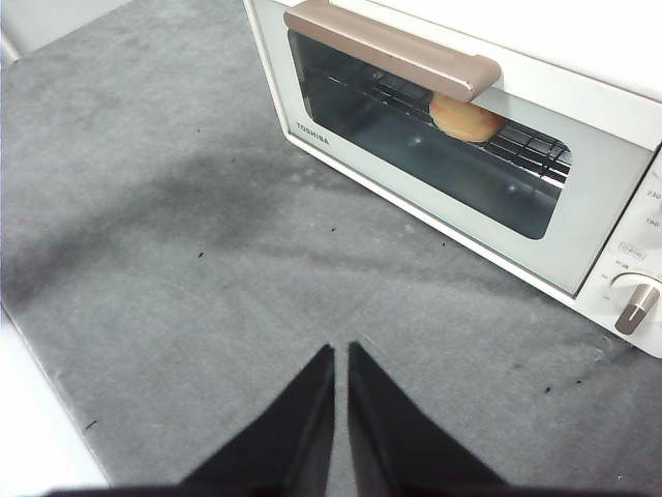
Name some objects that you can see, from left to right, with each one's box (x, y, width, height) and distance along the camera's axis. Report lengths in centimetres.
white toaster oven: [245, 0, 417, 357], 38.1 cm
brown bread bun: [429, 92, 77, 50], 31.4 cm

